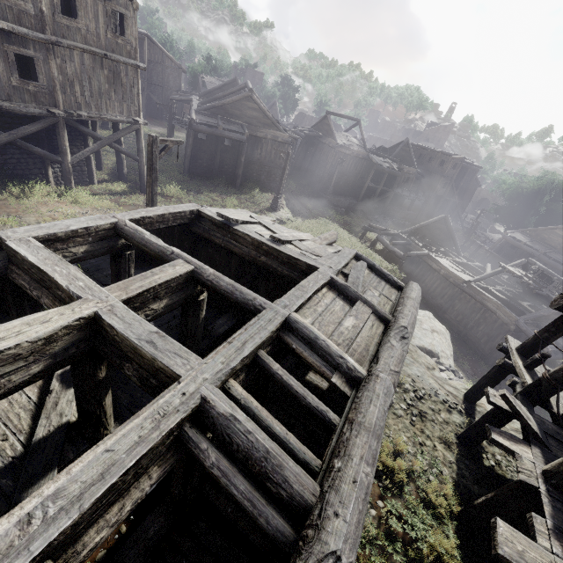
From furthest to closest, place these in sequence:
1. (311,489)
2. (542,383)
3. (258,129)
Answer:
(258,129), (542,383), (311,489)

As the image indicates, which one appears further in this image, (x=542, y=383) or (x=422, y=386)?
(x=422, y=386)

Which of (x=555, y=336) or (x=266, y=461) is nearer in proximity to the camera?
(x=266, y=461)

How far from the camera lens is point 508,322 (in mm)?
19625

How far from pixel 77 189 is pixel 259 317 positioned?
1819 centimetres

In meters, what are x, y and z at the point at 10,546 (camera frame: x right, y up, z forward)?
(-1.96, -1.92, 2.04)

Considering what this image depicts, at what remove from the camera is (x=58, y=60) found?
12898mm

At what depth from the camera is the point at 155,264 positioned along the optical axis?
10.6m

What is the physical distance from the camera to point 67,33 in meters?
12.8

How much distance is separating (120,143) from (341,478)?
22.9m

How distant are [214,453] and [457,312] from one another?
979 inches

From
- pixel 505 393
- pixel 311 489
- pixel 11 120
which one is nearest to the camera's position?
pixel 311 489

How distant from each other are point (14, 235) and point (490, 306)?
1018 inches

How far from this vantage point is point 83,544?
2.47 metres

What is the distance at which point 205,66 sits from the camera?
5141 centimetres

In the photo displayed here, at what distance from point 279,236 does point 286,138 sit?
76.4 feet

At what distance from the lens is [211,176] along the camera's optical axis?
27.5 metres

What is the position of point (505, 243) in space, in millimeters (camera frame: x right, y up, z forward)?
(29302, 5008, 36844)

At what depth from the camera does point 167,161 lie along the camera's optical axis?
93.0ft

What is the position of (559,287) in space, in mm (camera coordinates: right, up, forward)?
(20430, -420, 20656)

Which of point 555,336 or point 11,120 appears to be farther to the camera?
point 11,120

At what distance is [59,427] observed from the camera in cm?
537

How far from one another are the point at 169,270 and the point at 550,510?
775 cm
